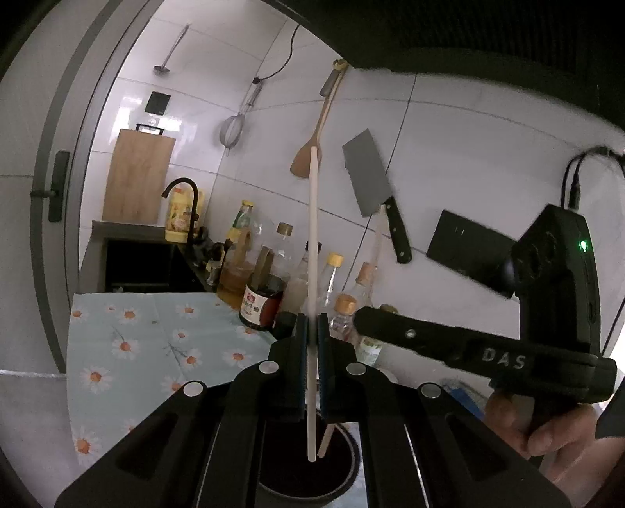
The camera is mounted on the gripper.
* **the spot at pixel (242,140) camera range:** 84.0cm.
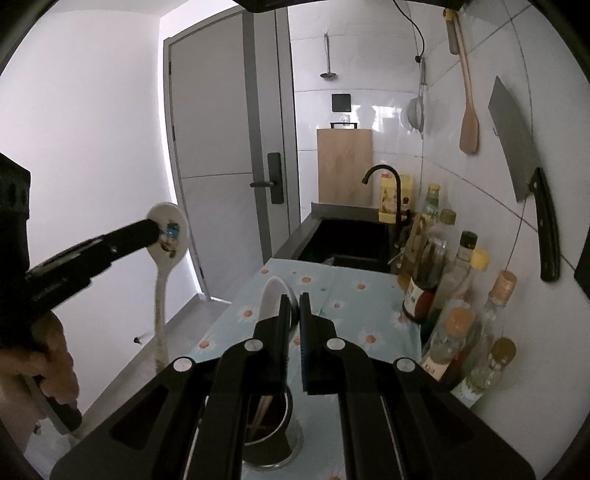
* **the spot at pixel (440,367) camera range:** 22.8cm.
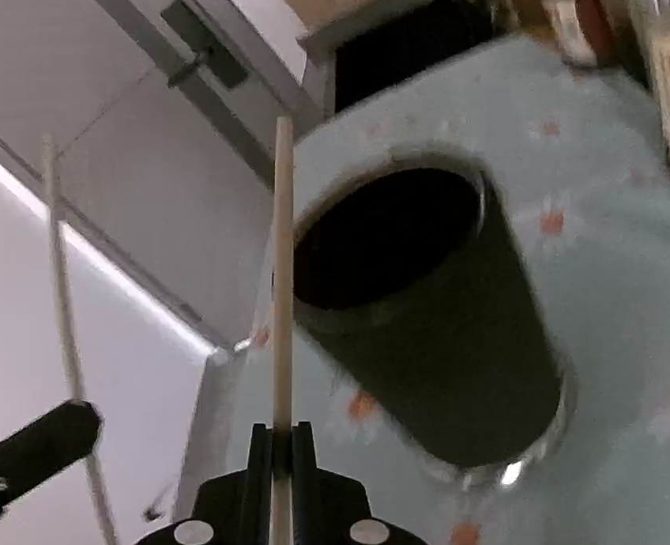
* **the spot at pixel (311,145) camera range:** 70.6cm.
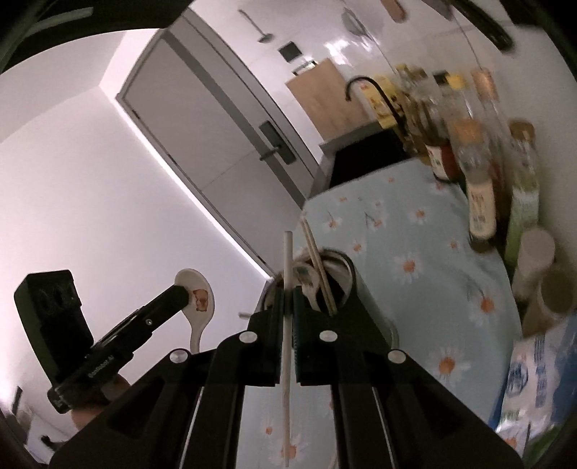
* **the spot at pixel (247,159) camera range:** 128.0cm.
